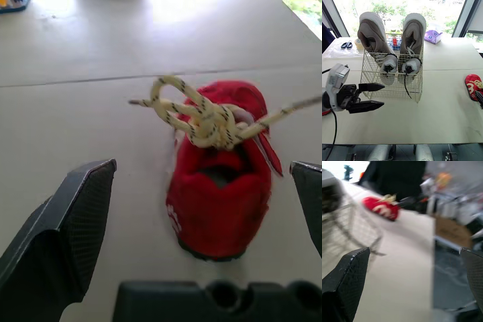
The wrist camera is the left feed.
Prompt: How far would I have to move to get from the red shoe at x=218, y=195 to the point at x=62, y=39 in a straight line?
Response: 377 millimeters

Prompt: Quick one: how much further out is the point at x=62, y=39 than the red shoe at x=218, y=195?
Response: 277 millimeters

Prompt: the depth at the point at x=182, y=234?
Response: 135 millimeters

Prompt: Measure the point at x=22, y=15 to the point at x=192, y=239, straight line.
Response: 498 millimeters

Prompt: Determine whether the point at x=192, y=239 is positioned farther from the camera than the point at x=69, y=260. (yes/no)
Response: yes

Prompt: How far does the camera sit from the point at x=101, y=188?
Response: 88 millimeters

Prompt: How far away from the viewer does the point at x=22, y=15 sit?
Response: 453 millimeters

